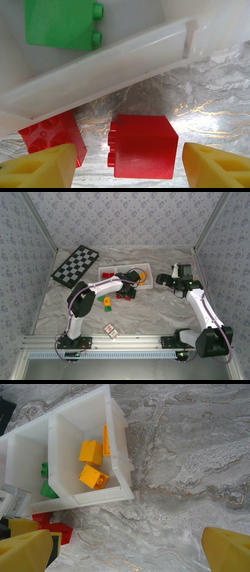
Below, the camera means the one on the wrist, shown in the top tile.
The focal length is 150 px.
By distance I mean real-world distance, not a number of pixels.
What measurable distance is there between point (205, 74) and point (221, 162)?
0.216 ft

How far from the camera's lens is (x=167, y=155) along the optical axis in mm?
94

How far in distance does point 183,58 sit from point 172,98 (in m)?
0.05

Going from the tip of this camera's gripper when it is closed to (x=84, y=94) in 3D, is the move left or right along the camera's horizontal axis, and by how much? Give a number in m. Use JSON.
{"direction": "left", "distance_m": 0.023}

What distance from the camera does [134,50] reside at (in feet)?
0.21

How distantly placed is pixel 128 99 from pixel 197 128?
6.2 cm

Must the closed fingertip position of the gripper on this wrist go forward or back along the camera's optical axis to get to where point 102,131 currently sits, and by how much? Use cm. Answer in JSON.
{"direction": "forward", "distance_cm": 3.2}

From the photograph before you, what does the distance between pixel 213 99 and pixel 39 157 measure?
0.12 m

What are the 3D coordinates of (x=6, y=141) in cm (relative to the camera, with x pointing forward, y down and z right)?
(12.6, 3.9, -10.0)

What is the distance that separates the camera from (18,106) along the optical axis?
2.91 inches

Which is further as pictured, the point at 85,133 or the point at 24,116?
the point at 85,133

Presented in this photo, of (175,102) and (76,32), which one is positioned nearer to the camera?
(76,32)

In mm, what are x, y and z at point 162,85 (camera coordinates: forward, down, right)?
(116, -7, 27)

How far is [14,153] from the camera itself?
0.13 metres

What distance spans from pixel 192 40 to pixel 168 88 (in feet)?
0.18

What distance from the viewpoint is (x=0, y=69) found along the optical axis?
0.08 m

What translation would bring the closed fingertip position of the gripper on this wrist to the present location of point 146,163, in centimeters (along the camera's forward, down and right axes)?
(0.3, 0.8, 1.1)

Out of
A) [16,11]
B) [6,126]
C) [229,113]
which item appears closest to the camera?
[6,126]

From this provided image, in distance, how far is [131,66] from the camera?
7.1cm

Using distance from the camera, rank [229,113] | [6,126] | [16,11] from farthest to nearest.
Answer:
1. [229,113]
2. [16,11]
3. [6,126]

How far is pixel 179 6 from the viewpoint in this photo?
0.238 ft

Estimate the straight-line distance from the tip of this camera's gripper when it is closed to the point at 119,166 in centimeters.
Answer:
1.2

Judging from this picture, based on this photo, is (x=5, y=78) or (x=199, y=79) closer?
(x=5, y=78)

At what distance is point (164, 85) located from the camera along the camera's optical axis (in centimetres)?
11.6

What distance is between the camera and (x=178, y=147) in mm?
129

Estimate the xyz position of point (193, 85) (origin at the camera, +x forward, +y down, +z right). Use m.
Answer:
(0.116, -0.006, 0.050)

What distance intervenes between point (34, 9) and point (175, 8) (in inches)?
2.74
